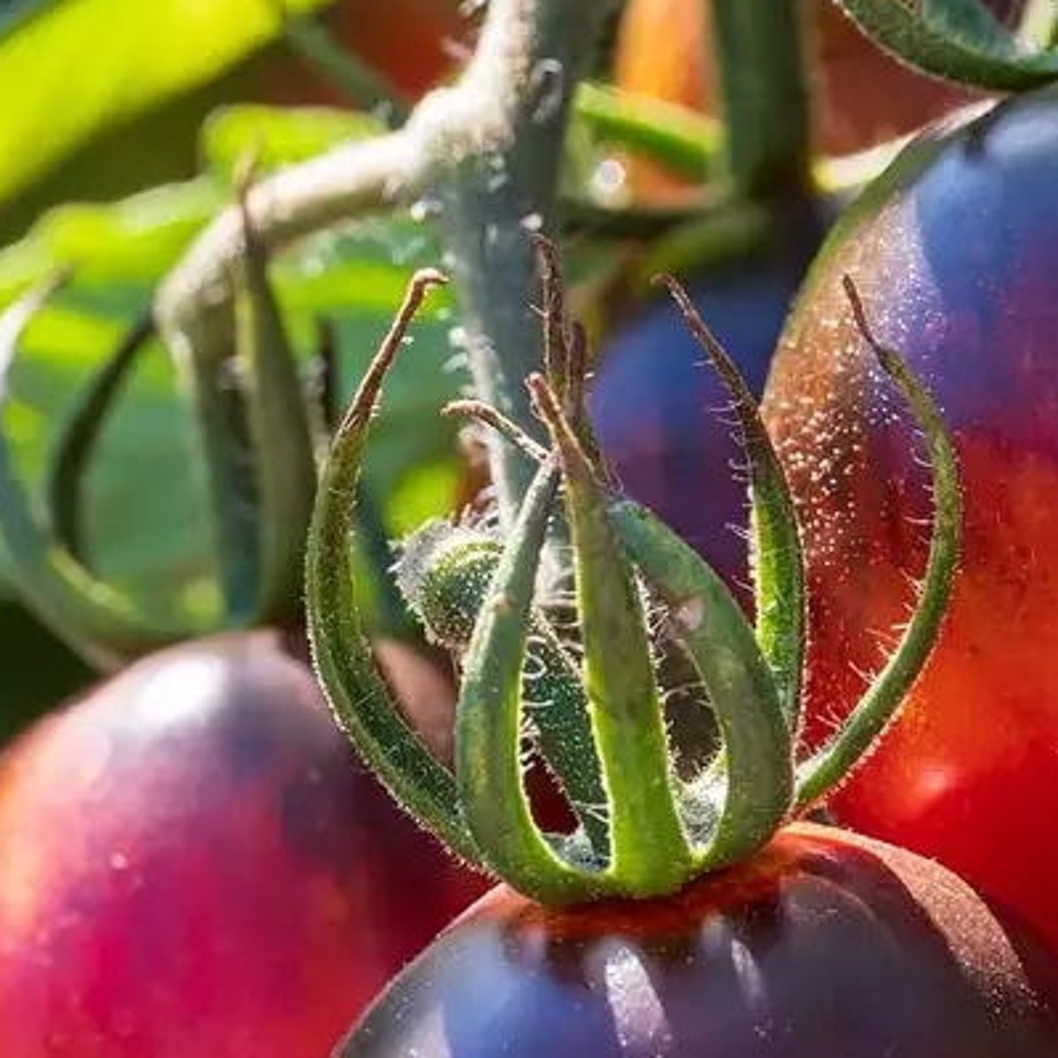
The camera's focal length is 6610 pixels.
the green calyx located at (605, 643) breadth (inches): 0.9
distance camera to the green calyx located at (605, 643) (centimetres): 24.4
